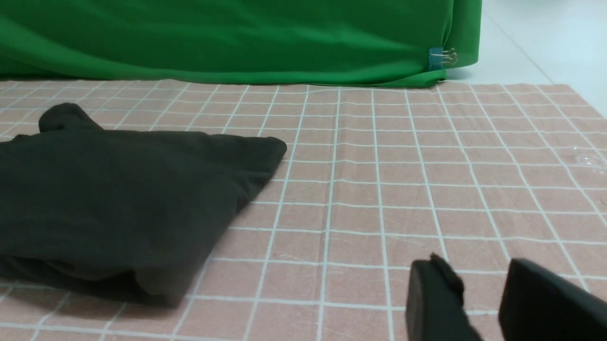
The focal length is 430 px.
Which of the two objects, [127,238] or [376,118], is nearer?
[127,238]

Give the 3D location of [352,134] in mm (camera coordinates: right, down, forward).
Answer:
(50, -54, 535)

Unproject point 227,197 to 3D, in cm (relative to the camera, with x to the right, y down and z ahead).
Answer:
(-7.5, 1.7, 38.0)

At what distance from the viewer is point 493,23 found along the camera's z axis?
3.061ft

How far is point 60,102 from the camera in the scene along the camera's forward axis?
634 mm

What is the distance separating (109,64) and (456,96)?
1.788ft

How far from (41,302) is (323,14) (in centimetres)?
51.3

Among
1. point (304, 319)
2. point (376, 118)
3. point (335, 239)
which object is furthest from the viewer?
point (376, 118)

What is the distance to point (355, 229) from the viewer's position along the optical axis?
0.383 meters

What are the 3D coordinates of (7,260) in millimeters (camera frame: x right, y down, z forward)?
(-235, 64, 332)

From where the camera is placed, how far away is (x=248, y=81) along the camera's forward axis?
69.1 centimetres

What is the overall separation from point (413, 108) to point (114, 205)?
0.403 m

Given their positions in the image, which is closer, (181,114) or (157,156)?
(157,156)

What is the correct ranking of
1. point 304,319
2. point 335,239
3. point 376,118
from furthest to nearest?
point 376,118 > point 335,239 > point 304,319

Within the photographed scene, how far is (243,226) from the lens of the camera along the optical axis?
391 mm

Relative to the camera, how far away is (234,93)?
0.655m

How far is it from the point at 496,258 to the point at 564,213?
99 millimetres

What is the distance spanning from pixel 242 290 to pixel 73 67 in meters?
0.561

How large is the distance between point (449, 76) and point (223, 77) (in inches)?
14.26

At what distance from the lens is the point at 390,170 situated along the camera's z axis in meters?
0.463

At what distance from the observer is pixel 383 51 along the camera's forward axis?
64.6cm

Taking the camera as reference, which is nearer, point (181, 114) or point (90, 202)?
point (90, 202)

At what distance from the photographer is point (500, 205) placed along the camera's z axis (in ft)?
1.335
